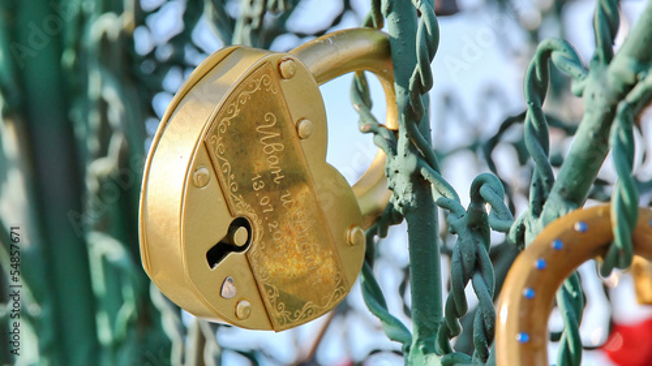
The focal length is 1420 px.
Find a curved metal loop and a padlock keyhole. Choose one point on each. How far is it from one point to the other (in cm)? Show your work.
Curved metal loop: at (357, 60), depth ~ 35.6 cm
Padlock keyhole: at (231, 241), depth ~ 33.4 cm
Difference across the image ~ 5.4 cm
Depth difference = 35.6 - 33.4 = 2.2 cm
Total distance = sqrt(difference across the image**2 + depth difference**2) = sqrt(5.4**2 + 2.2**2) = 5.8 cm
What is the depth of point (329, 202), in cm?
35.0
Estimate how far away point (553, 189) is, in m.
0.272
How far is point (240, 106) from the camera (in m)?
0.333
